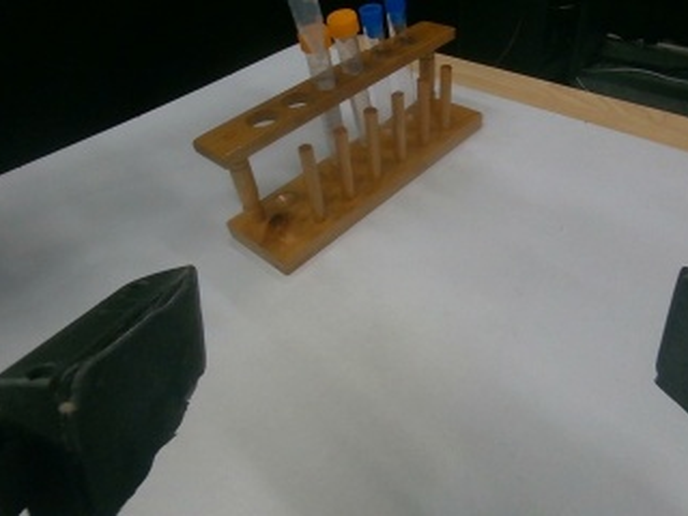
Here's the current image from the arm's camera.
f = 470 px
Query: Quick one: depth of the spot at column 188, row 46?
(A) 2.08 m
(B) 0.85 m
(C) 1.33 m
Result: B
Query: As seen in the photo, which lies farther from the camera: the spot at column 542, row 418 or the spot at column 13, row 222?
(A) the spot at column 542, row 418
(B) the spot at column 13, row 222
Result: B
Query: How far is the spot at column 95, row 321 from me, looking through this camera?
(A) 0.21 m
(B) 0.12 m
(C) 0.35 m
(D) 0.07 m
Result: D
